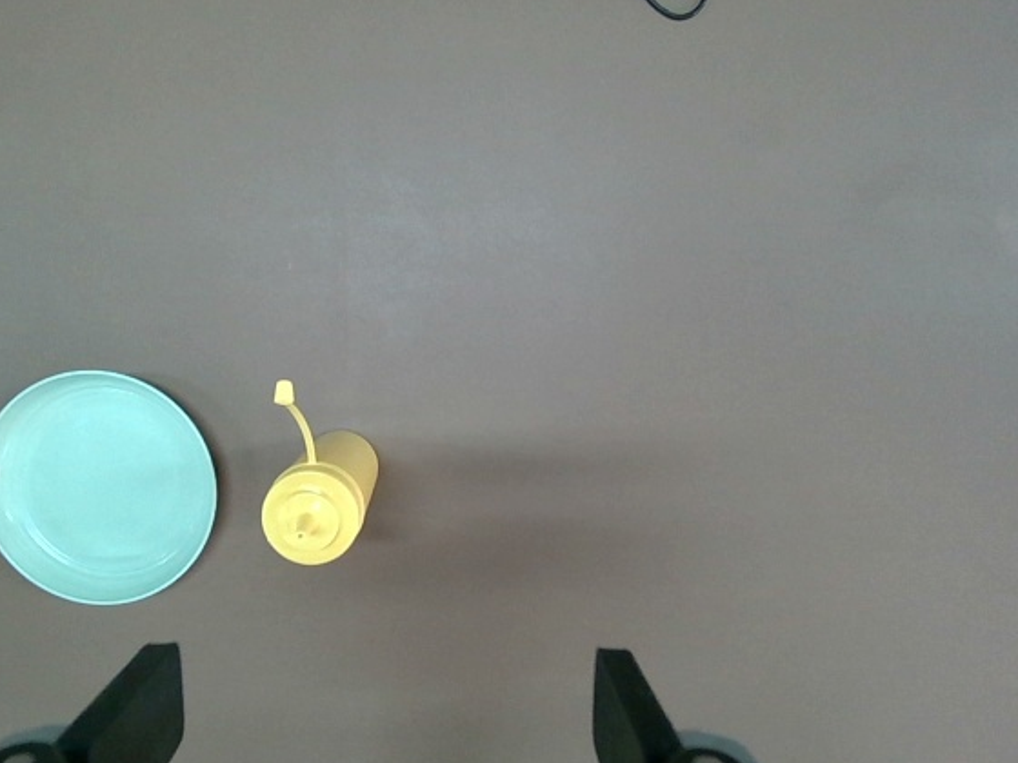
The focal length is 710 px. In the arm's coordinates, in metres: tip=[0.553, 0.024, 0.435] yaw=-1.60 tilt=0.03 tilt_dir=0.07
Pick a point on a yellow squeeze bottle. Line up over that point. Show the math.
Yellow squeeze bottle: pixel (320, 505)
Where the gripper would land: (425, 435)
Offset right in the image ≈ -0.062 m
Offset up in the image ≈ -0.023 m
Image right, in the arm's axes = (cos(yaw), sin(yaw)) = (cos(-1.60), sin(-1.60)) = (-0.029, -1.000)
Image up, in the arm's axes = (-sin(yaw), cos(yaw)) = (1.000, -0.029)
Move = offset right · image right + offset up · image up = -0.062 · (-0.029, -1.000) + (-0.023) · (1.000, -0.029) = (-0.021, 0.063) m
New position = tip + move = (0.553, 0.024) + (-0.021, 0.063) = (0.532, 0.087) m
Length of the move = √((-0.021)² + 0.063²) = 0.066 m
Lined up to begin with (within 0.02 m)? 0.066 ≥ 0.02, so no
